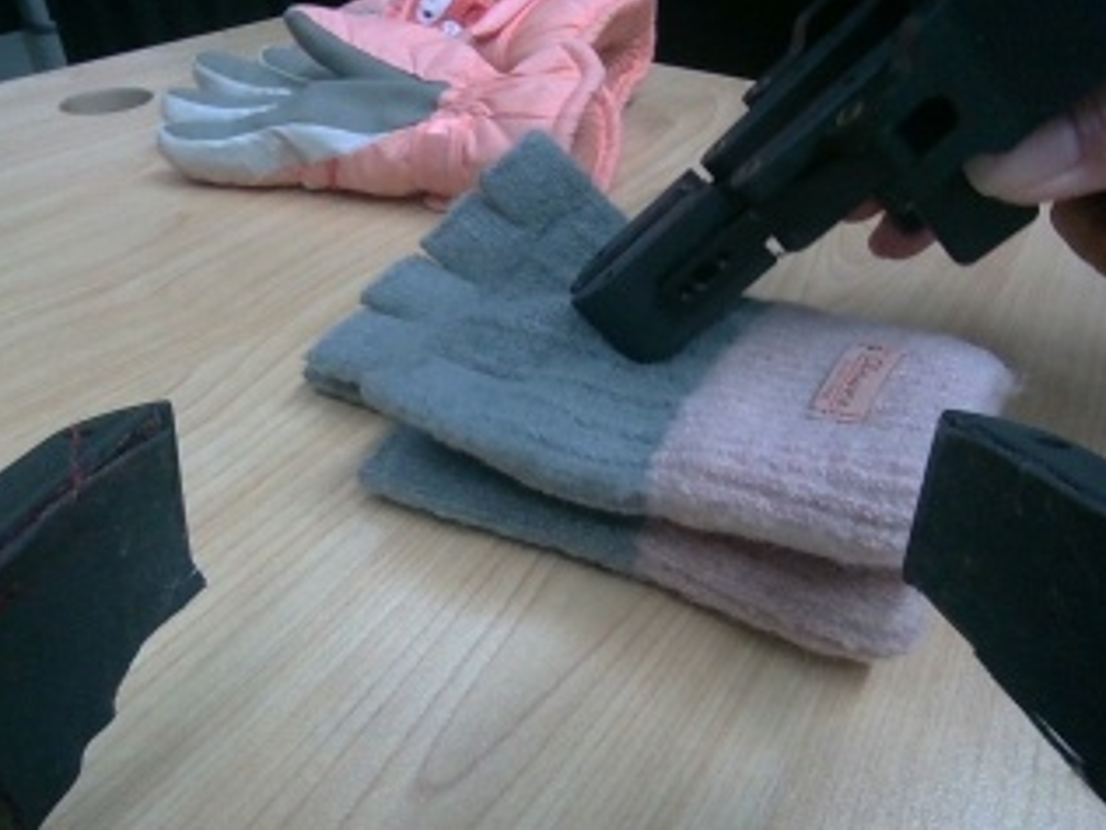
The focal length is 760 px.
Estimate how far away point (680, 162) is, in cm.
34.5
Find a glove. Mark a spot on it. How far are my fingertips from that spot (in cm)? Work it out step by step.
Where the fingertips would meet: pixel (540, 460), depth ≈ 11.4 cm
Glove: pixel (390, 124), depth ≈ 29.7 cm
Ahead = object depth − fingertip depth = 29.7 − 11.4 = 18.3 cm
Right of the fingertips ≈ -4.3 cm
Down from the fingertips ≈ -11.9 cm
Distance = √(ahead² + right² + down²) = √(18.3² + (-4.3)² + (-11.9)²) = 22.2 cm
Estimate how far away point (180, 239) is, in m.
0.287
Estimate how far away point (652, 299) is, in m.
0.168
